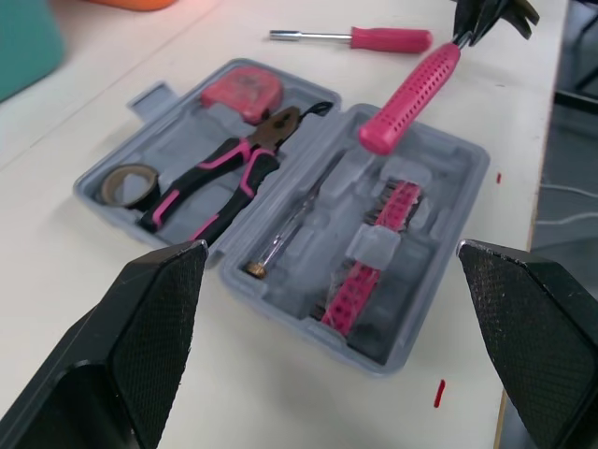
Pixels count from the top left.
I need to know: is point (395, 356) nearer the camera than point (243, 209) is? Yes or no?
Answer: Yes
Is point (29, 72) nearer than 60 cm to the camera or not? Yes or no?
Answer: Yes
I'd like the distance from the camera to point (329, 375). Measure in cm.
Answer: 20.6
Relative to the camera, is point (298, 391) nearer than point (36, 220)? Yes or no?
Answer: Yes
How far is it from point (231, 227) over to point (329, 375), in cm?
Answer: 11.0
